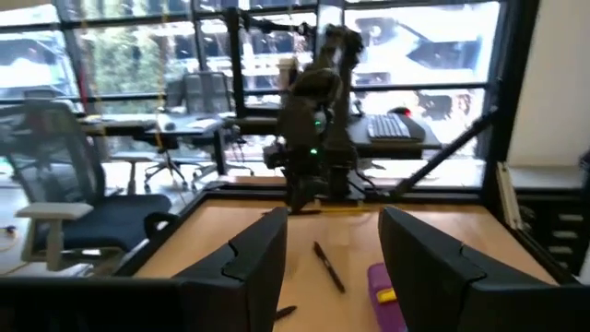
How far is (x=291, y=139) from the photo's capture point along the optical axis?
1.614ft

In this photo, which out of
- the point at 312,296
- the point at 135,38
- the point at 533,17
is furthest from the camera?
the point at 135,38

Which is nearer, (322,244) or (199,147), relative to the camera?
(322,244)

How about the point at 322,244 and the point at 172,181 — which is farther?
the point at 172,181

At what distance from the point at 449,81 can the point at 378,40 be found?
3.118 ft

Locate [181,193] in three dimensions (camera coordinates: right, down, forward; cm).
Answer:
(-118.3, 24.2, 302.2)

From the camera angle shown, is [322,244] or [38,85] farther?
[38,85]

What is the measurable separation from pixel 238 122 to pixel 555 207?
1.025m

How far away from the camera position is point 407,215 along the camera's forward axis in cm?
9.7

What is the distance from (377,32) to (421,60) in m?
0.592

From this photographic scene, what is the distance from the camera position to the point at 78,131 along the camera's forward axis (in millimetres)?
1678

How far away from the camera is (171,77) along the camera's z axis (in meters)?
3.185

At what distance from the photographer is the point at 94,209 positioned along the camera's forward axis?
62.83 inches

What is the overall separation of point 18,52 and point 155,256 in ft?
13.764

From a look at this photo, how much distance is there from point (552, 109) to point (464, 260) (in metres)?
3.747

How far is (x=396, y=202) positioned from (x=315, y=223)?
233mm

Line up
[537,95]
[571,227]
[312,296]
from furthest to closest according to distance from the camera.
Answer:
[537,95] > [571,227] > [312,296]

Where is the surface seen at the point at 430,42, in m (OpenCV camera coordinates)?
(1.470, -1.405, 3.291)

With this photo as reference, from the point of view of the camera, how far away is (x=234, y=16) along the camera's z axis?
1.114 metres

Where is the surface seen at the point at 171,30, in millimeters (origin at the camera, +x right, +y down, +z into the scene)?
(-1391, -1530, 3274)

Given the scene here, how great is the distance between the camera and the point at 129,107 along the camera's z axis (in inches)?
137.40

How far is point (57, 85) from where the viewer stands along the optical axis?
11.194 feet

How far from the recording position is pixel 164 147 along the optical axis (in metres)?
2.143
